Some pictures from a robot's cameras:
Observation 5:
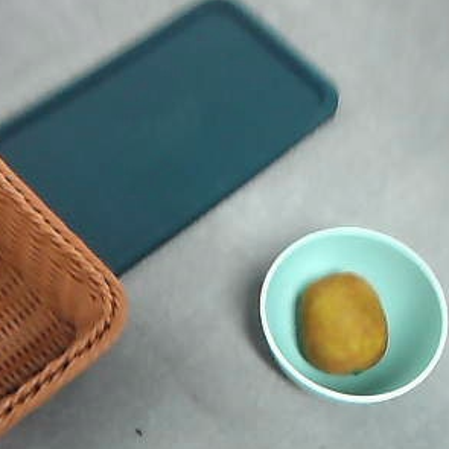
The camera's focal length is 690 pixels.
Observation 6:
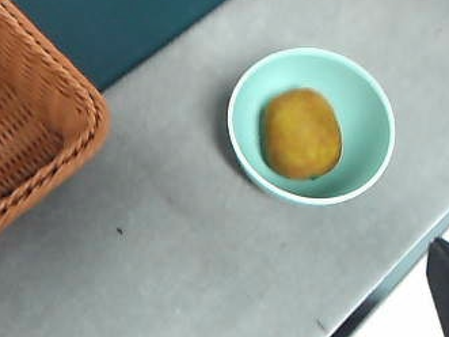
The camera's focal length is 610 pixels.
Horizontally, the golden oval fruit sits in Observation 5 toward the right.
